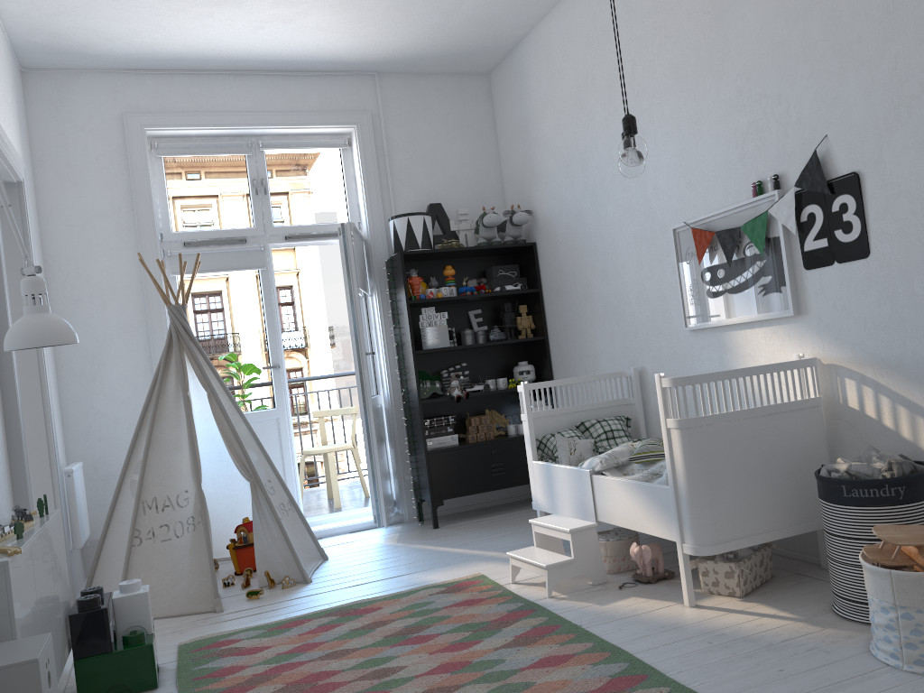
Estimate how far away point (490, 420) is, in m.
5.122
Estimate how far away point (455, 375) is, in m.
5.142
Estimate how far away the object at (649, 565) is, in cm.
320.8
